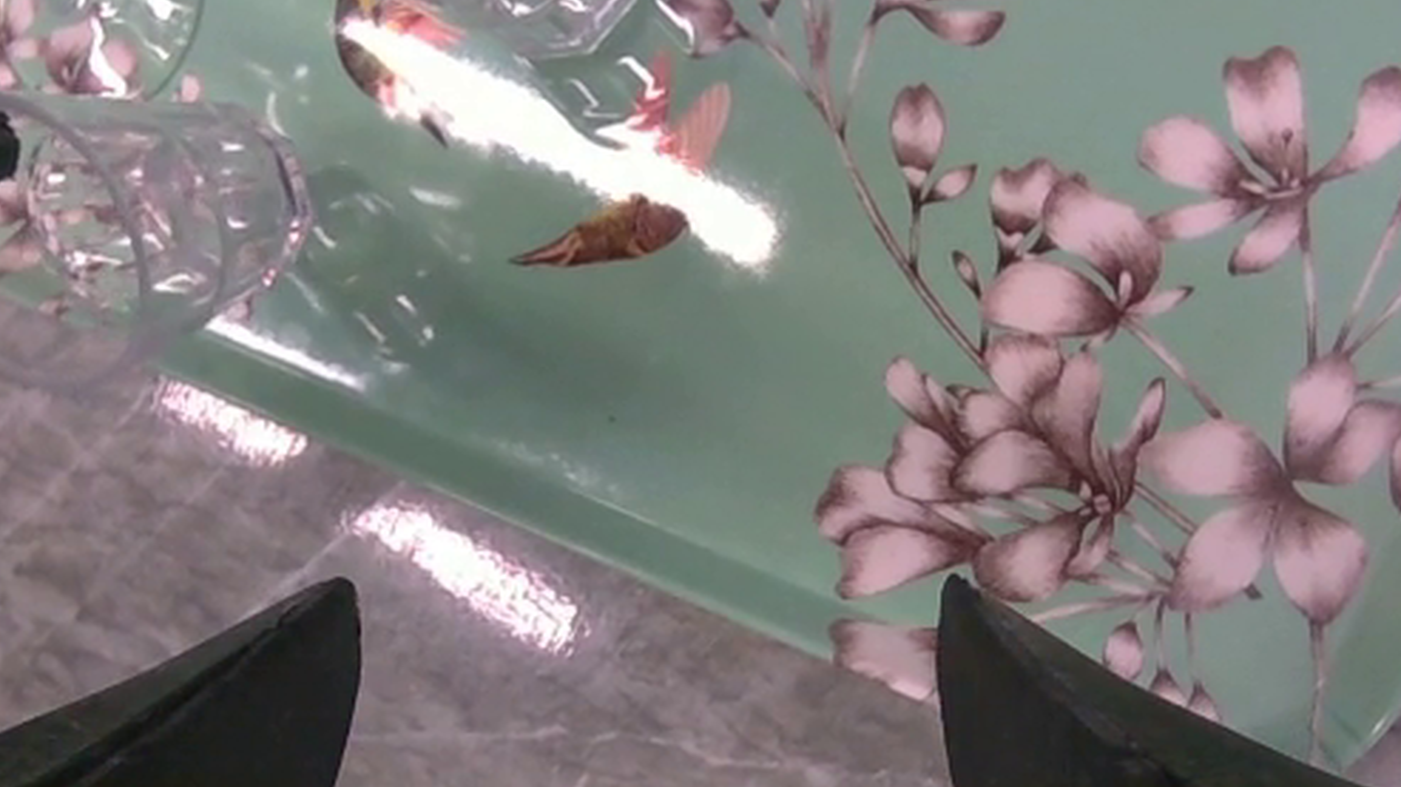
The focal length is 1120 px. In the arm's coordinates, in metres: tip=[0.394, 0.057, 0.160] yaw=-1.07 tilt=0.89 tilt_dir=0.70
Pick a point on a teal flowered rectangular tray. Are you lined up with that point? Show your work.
Teal flowered rectangular tray: pixel (1118, 265)
Where the gripper would land if it went straight down: (805, 536)
Gap right in the picture ≈ 0.076 m
Gap up in the picture ≈ 0.067 m
Picture right, in the arm's axes = (cos(yaw), sin(yaw)) = (cos(-1.07), sin(-1.07)) = (0.480, -0.877)
Picture up, in the arm's axes = (-sin(yaw), cos(yaw)) = (0.877, 0.480)
Move = gap right * picture right + gap up * picture up = 0.076 * (0.480, -0.877) + 0.067 * (0.877, 0.480) = (0.095, -0.034) m
New position = tip + move = (0.394, 0.057) + (0.095, -0.034) = (0.489, 0.023) m
Distance to move = sqrt(0.095^2 + (-0.034)^2) = 0.101 m
Lined up (within 0.02 m)? 0.101 >= 0.02, so no
